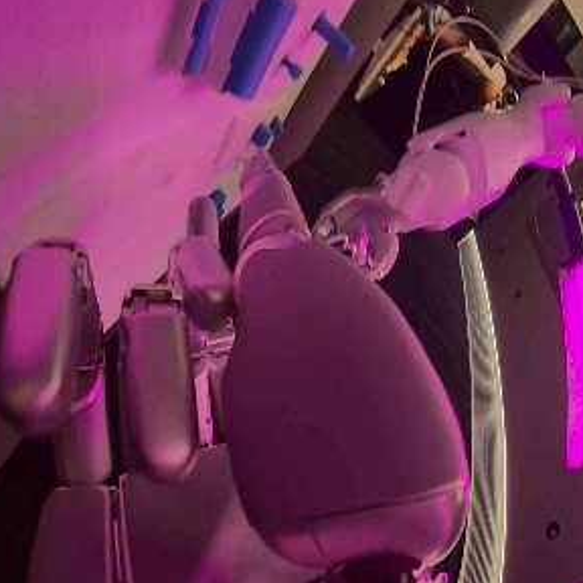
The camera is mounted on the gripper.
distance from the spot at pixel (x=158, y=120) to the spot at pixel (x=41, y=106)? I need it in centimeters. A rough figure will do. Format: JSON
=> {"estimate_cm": 8}
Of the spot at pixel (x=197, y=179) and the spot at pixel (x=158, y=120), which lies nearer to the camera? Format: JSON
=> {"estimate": "spot at pixel (x=158, y=120)"}
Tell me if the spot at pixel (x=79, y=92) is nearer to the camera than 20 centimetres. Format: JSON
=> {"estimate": true}
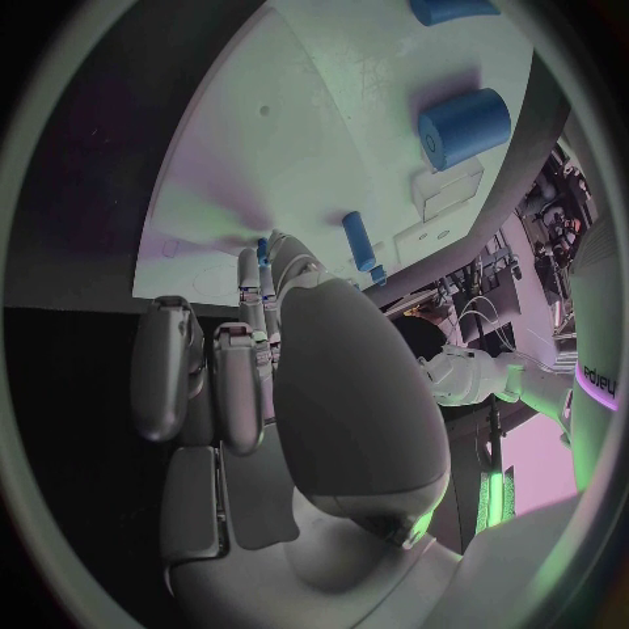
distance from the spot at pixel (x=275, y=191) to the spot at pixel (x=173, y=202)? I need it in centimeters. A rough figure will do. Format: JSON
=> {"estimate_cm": 6}
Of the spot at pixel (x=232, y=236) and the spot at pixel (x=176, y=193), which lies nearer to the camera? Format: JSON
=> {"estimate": "spot at pixel (x=176, y=193)"}
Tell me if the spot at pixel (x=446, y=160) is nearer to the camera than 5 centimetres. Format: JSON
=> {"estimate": false}
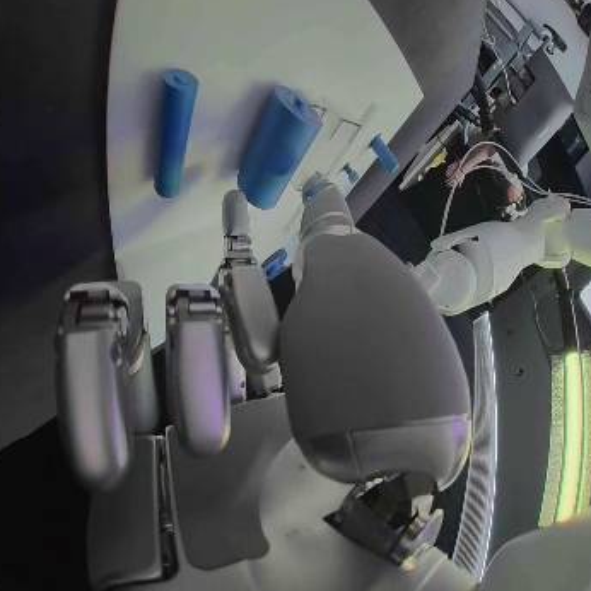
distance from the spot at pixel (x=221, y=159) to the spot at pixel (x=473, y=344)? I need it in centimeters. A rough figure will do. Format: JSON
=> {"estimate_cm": 343}
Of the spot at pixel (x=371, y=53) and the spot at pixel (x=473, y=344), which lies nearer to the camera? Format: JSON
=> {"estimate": "spot at pixel (x=371, y=53)"}
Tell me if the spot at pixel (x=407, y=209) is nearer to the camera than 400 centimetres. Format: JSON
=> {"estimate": true}
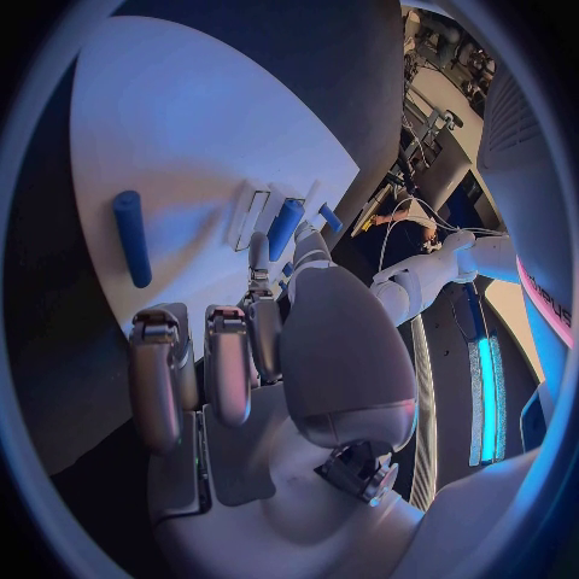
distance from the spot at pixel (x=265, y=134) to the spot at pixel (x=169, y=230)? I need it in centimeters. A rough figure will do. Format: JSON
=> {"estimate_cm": 9}
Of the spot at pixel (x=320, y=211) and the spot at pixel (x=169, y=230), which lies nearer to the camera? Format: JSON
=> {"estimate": "spot at pixel (x=169, y=230)"}
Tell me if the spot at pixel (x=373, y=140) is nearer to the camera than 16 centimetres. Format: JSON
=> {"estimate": false}
